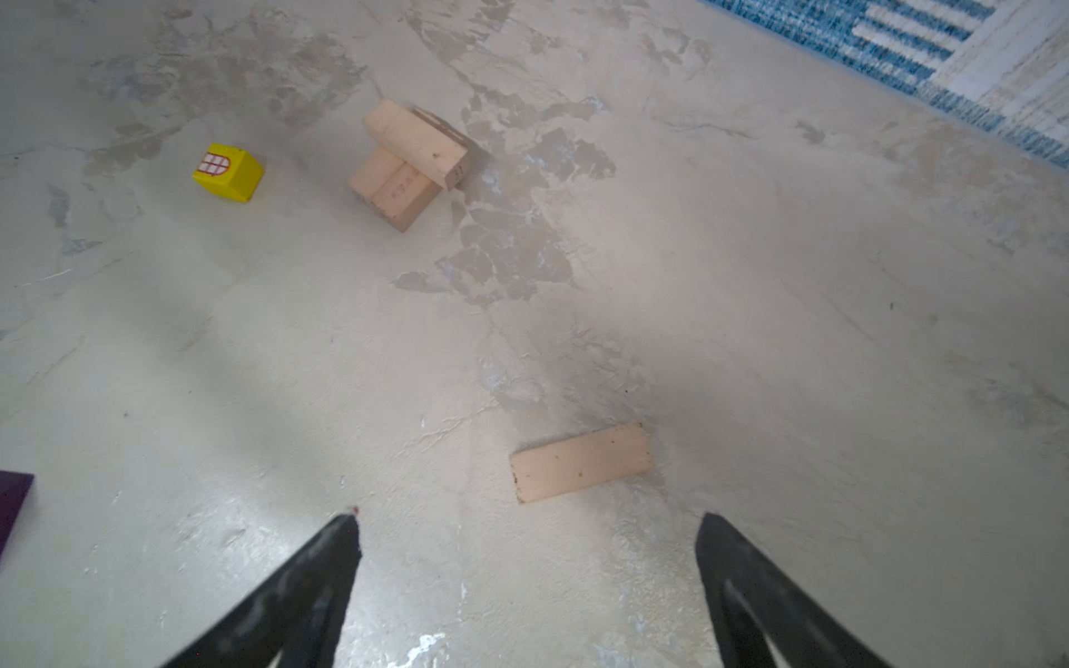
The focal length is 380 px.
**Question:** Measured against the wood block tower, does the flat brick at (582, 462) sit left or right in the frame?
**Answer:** right

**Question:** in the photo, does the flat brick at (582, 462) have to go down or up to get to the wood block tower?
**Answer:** up

